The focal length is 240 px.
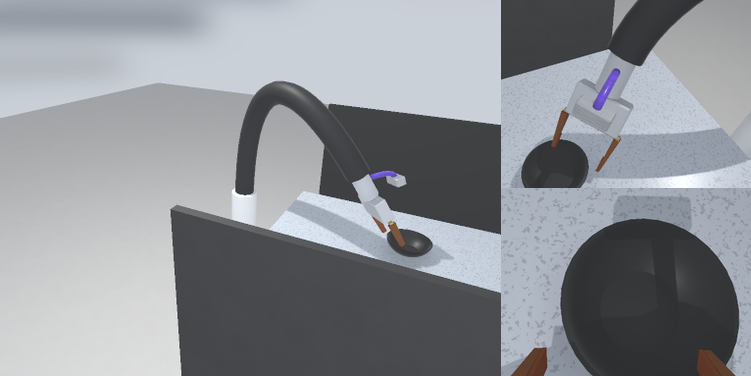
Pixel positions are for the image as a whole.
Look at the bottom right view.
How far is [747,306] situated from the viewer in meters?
0.22

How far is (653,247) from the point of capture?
0.19 metres

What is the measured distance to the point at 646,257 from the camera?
19.8 centimetres

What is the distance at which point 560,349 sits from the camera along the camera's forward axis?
0.17 m

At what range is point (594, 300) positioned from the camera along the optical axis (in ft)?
0.59

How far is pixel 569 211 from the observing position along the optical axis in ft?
0.68

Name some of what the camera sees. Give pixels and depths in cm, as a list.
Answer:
- bowl [648, 309]: 19.2 cm

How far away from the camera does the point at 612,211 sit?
0.22 meters

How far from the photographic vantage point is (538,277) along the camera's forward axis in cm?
18.4
